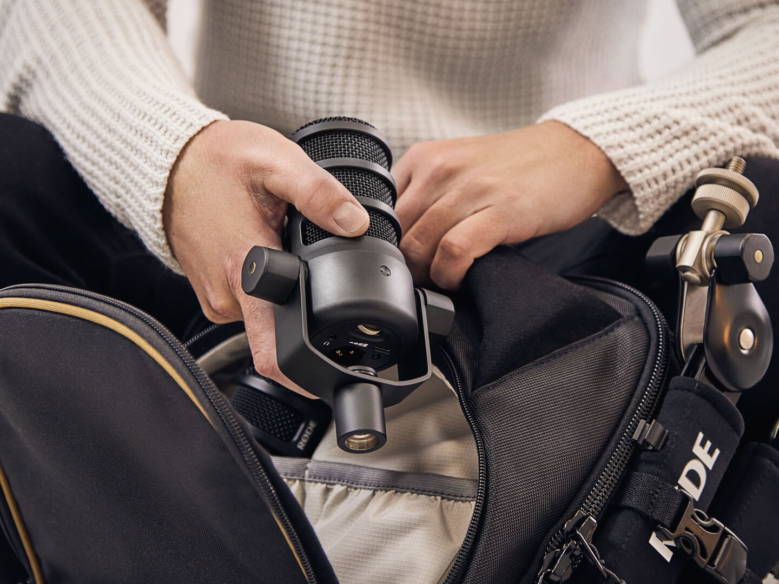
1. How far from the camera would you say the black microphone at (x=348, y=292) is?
0.349 metres, roughly.
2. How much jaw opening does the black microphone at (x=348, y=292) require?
0.092 metres wide.
